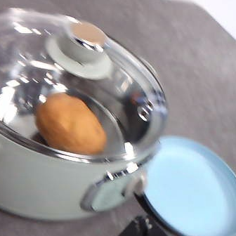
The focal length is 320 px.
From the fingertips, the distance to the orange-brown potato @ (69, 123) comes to 10.0in.
